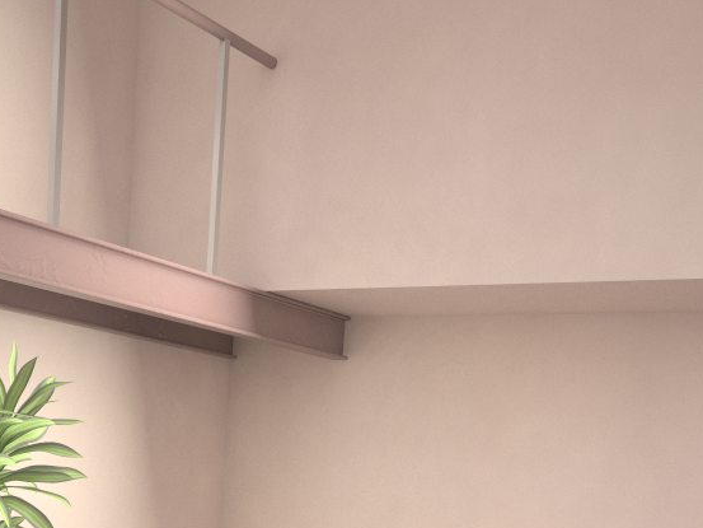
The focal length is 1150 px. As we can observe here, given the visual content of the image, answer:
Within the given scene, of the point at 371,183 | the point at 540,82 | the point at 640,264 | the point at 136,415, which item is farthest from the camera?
the point at 136,415

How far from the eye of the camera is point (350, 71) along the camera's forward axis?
524cm

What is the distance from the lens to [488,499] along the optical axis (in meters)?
5.24

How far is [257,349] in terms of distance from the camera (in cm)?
612

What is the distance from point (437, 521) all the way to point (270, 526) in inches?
38.8

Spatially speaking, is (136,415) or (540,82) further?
(136,415)

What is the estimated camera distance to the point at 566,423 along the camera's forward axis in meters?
5.11

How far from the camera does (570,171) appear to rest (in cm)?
461

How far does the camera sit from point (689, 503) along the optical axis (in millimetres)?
4738

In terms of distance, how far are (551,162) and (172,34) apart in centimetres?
205

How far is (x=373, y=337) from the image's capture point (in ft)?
18.9

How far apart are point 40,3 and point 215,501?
2.38 metres

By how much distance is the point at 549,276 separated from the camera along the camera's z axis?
15.0 feet

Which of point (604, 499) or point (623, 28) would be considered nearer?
point (623, 28)

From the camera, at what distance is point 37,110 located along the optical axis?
538 centimetres

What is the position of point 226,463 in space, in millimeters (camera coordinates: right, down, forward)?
(-661, 1011, 6092)

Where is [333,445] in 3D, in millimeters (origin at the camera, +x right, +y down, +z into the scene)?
(-91, 866, 5751)

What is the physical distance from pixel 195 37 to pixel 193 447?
1.86 metres

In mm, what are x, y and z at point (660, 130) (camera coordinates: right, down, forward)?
(1100, -449, 4446)

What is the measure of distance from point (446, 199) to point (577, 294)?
64 cm

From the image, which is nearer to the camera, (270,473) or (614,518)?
(614,518)

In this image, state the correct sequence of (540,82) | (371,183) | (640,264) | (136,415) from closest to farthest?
(640,264)
(540,82)
(371,183)
(136,415)

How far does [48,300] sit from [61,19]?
124cm
